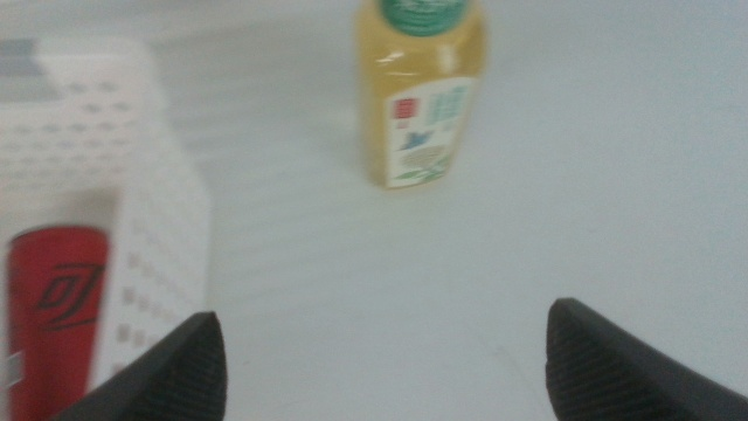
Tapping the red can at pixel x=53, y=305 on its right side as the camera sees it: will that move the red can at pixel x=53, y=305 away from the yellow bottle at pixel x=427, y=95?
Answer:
yes
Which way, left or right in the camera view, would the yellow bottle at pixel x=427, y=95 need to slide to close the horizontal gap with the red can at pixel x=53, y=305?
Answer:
left
